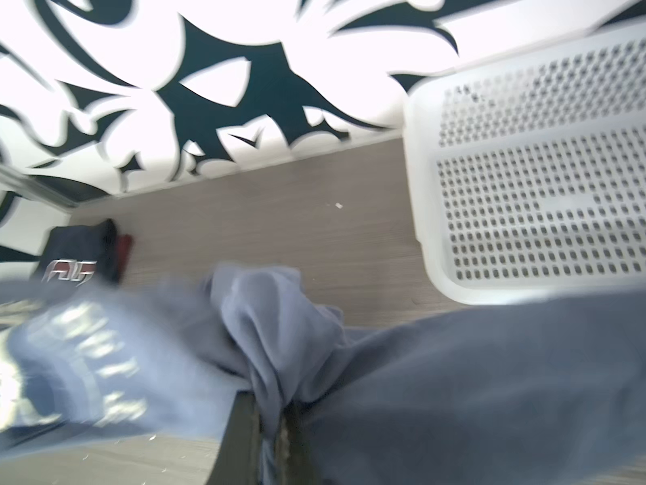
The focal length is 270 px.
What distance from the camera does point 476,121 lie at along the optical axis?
0.40 metres

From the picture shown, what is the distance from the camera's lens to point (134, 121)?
1.493 feet

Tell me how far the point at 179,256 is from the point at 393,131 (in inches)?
17.83

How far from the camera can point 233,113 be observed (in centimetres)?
45.4

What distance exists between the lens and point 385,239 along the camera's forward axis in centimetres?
41.6

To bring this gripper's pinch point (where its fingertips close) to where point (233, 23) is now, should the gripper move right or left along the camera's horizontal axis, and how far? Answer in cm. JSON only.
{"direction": "left", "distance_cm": 10.1}

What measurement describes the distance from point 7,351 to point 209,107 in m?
0.44

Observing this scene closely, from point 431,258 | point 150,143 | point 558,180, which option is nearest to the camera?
point 431,258

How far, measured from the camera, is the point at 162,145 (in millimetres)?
509

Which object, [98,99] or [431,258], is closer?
[431,258]

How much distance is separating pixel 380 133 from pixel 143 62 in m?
0.39

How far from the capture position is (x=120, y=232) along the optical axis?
577 mm

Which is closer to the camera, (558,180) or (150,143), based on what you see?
(558,180)

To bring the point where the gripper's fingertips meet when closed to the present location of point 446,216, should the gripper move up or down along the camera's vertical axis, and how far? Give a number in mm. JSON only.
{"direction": "up", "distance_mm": 84}

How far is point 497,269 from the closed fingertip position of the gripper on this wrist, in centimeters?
35.1

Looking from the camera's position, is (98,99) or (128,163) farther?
(128,163)

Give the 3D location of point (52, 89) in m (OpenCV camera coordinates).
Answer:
(-0.449, -0.238, 0.393)

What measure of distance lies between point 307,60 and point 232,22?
107 millimetres

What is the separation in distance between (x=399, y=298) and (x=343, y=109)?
0.967 ft

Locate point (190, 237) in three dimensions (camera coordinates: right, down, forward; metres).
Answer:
(-0.271, -0.010, 0.518)

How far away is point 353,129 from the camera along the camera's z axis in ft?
1.61

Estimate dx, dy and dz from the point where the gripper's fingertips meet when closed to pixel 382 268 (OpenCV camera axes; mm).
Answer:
(95, -15, 308)

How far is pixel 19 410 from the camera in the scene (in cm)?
9.7

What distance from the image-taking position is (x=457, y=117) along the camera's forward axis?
390 millimetres

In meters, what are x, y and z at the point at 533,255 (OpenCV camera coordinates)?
(0.246, 0.014, 0.360)

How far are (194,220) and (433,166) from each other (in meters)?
0.45

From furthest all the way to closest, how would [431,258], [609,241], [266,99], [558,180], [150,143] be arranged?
[150,143] → [266,99] → [558,180] → [609,241] → [431,258]
